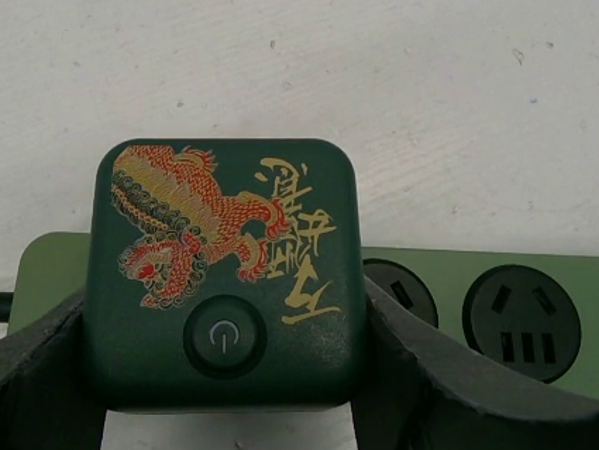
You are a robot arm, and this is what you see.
Operator: Identify whichever of the surface at (551,414) and the surface at (51,234) lies farther from the camera. Answer in a sentence.
Robot: The surface at (51,234) lies farther out.
Operator: Say the depth of the surface at (482,168). Answer in a sentence.
Robot: It's about 215 millimetres away.
Operator: Is the surface at (509,162) nearer to the camera than the surface at (496,367), or the other way round? Tell me briefly.
Robot: Closer: the surface at (496,367)
